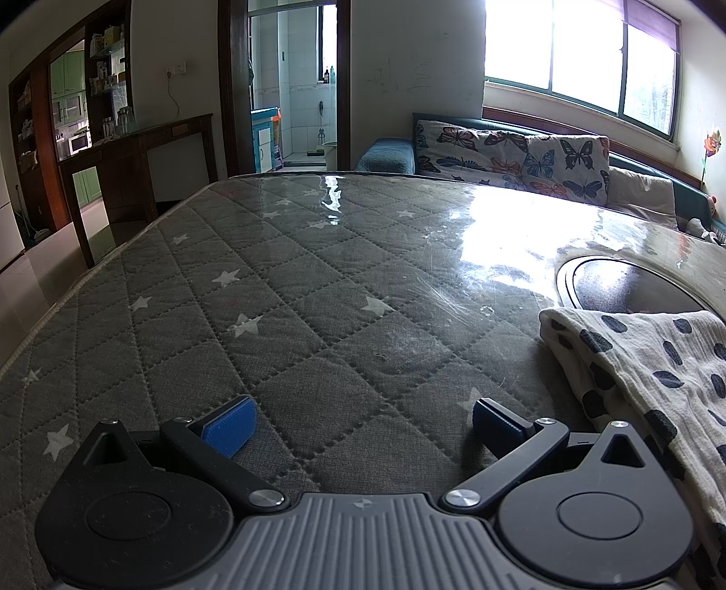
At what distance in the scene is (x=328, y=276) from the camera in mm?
256

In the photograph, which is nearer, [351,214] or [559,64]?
[351,214]

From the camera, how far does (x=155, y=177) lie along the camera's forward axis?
2.069 m

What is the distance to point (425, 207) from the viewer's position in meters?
0.391

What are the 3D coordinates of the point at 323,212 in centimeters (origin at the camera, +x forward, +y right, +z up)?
(36.8, -4.7, 12.1)

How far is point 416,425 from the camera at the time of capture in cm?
15.2

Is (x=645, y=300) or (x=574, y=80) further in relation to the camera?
(x=574, y=80)

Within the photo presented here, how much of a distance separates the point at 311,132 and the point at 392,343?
4275 millimetres

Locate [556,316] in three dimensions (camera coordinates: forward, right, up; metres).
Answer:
(0.182, 0.117, 0.002)

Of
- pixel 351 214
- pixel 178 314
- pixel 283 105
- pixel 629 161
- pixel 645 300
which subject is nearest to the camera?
pixel 178 314

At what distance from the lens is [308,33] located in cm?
291.7

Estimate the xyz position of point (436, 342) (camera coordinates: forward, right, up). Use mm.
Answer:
(198, 43, -13)

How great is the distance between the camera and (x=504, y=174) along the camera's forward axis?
1530 mm

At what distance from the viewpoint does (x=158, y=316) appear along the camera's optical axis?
21.6 centimetres

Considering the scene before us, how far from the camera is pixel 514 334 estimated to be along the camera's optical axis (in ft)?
0.668

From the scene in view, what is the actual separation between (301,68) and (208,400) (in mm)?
4427

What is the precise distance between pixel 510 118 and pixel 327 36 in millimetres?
2527

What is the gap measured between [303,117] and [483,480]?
14.570 ft

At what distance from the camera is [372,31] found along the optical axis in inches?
54.95

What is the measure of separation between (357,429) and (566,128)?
245.4 cm

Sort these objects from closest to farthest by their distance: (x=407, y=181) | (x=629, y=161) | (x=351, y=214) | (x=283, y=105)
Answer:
1. (x=351, y=214)
2. (x=407, y=181)
3. (x=629, y=161)
4. (x=283, y=105)

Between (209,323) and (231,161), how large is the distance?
2.263m

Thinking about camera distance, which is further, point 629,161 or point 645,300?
point 629,161
